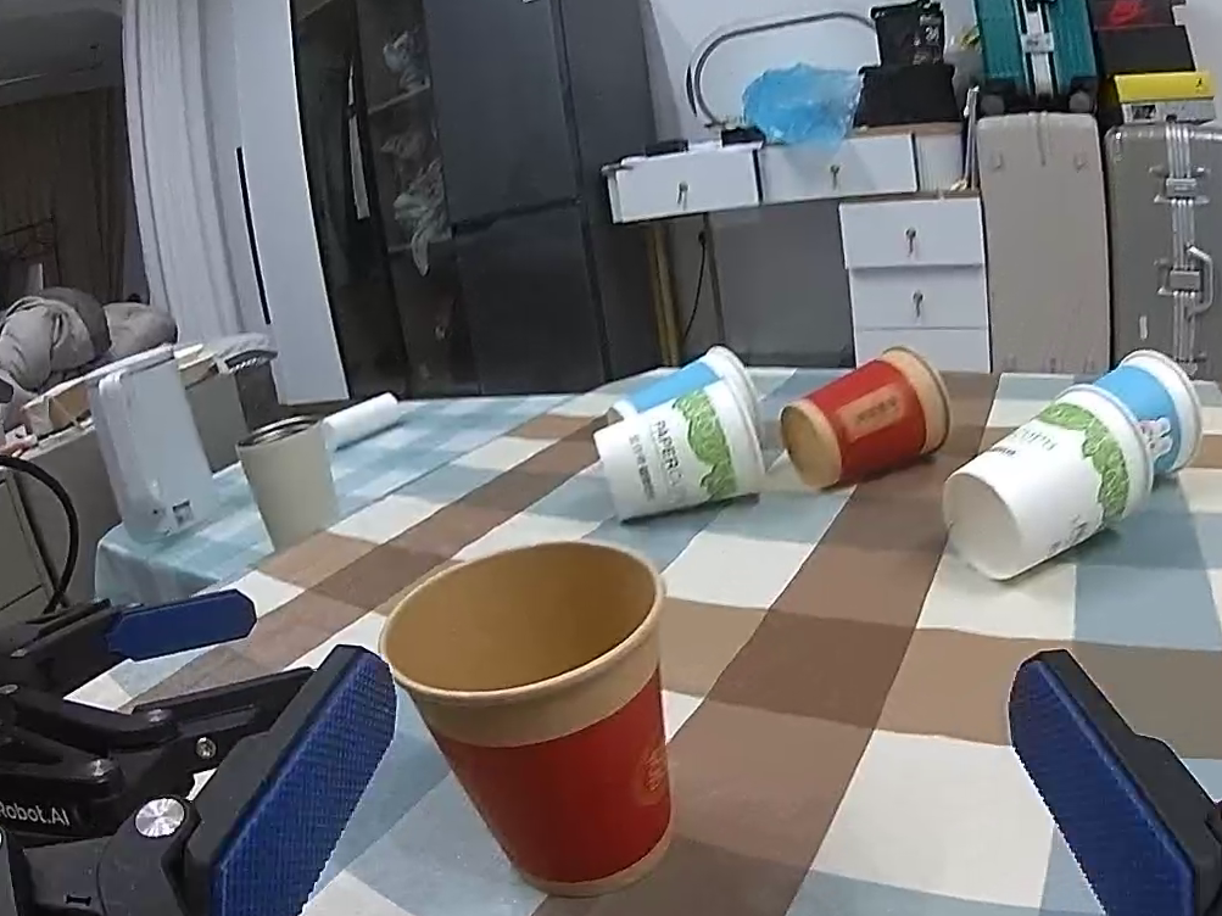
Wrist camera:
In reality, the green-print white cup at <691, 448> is 61 mm wide.
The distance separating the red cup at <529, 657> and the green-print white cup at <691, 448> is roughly 211 mm.
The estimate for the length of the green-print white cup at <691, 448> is 87 mm.
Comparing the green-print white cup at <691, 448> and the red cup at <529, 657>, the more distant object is the green-print white cup.
